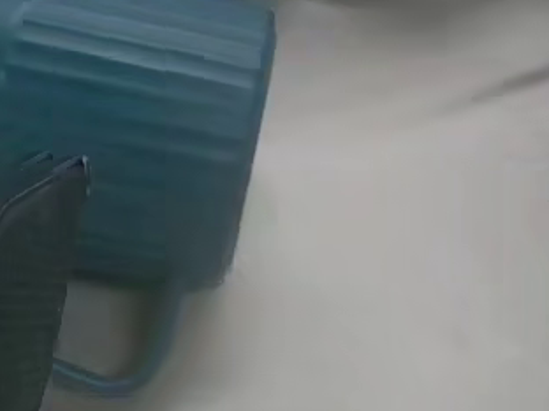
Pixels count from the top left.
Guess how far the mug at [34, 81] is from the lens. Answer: ~148 mm
